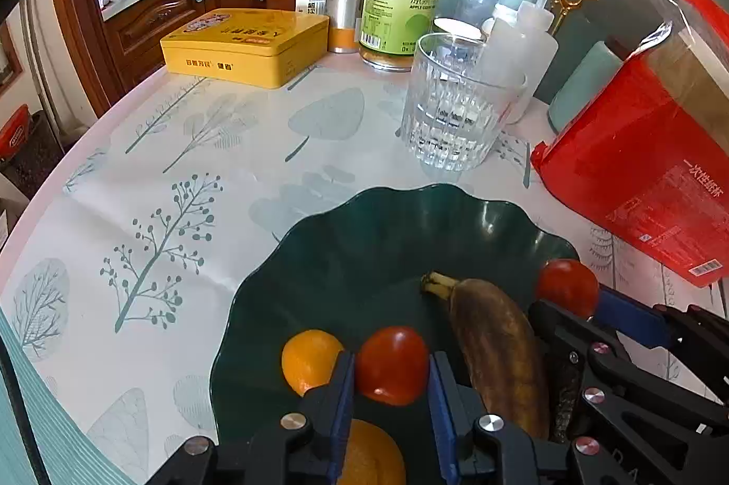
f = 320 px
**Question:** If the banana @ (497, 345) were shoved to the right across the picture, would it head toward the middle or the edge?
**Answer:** The edge

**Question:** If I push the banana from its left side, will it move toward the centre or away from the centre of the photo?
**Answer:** Away from the centre

